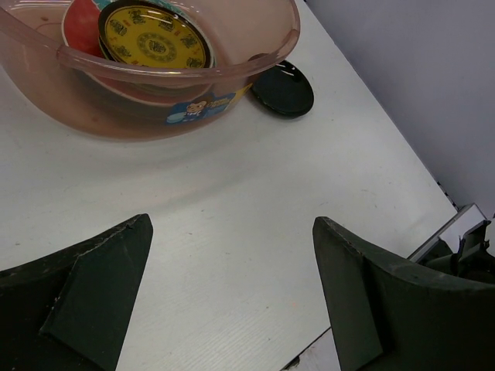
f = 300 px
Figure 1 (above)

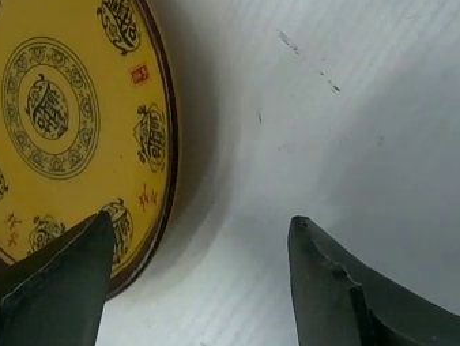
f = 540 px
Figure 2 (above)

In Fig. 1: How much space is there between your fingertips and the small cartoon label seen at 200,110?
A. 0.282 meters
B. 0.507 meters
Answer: A
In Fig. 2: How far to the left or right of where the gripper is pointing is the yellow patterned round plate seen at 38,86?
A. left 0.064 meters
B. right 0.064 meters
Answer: A
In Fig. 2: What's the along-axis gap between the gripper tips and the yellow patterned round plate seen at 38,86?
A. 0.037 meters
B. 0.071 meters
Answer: B
